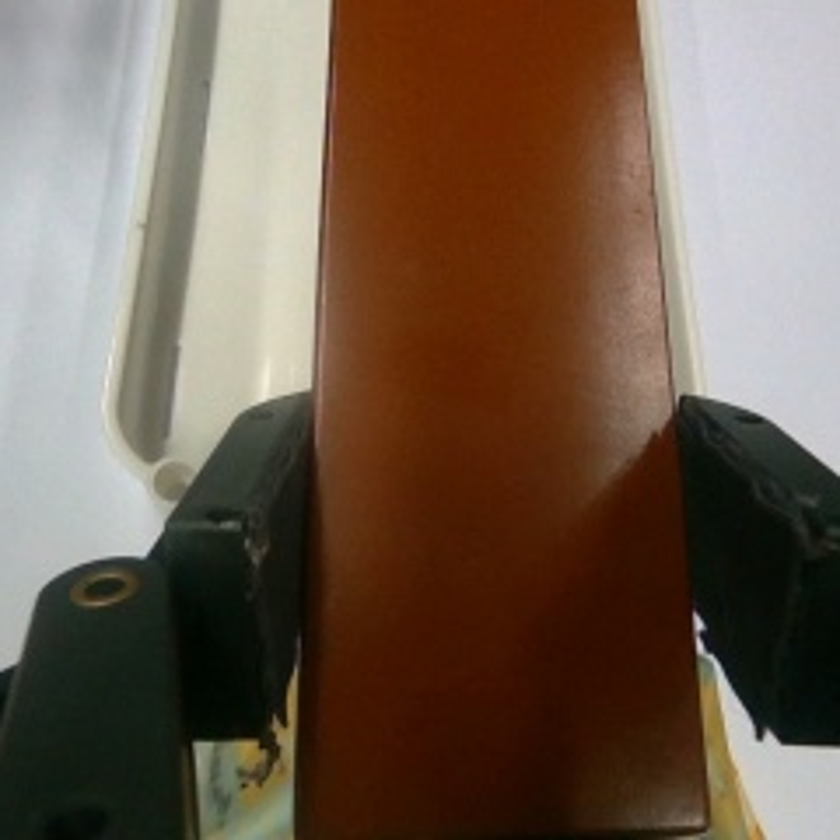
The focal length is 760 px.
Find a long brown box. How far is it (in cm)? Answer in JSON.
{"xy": [498, 694], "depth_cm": 8.3}
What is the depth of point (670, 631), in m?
0.085
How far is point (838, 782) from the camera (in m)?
0.297
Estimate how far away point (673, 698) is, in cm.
8.3
